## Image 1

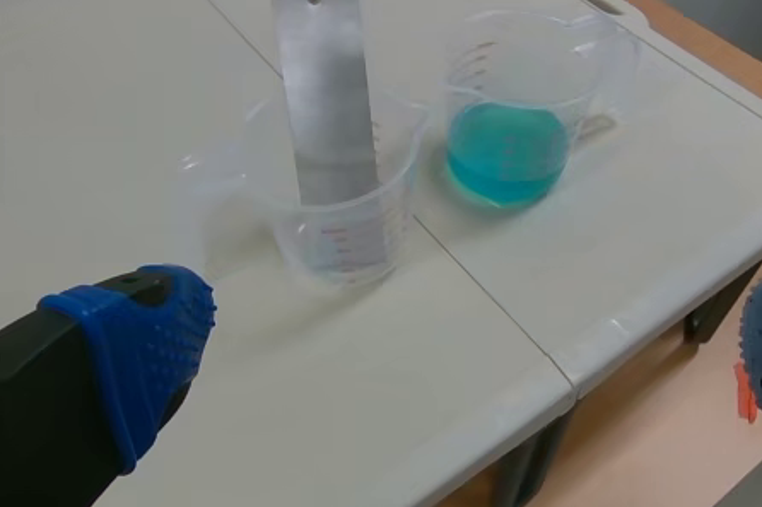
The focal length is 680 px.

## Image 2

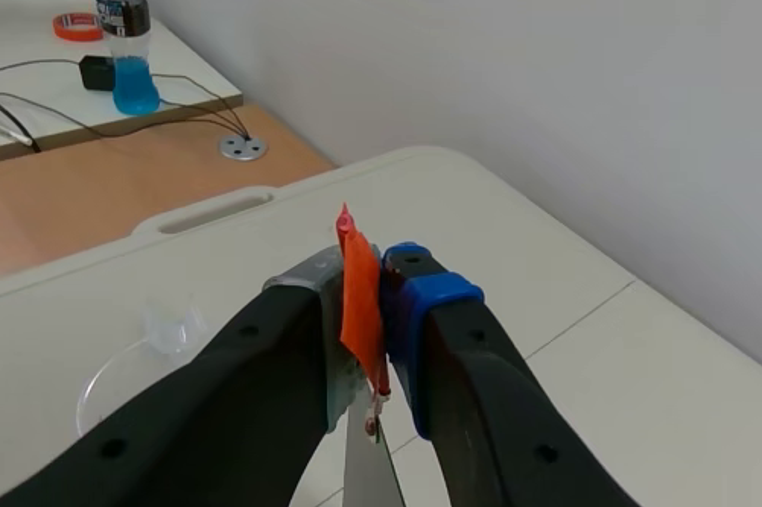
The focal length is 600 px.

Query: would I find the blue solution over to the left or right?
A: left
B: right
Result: A
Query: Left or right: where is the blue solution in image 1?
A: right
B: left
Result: A
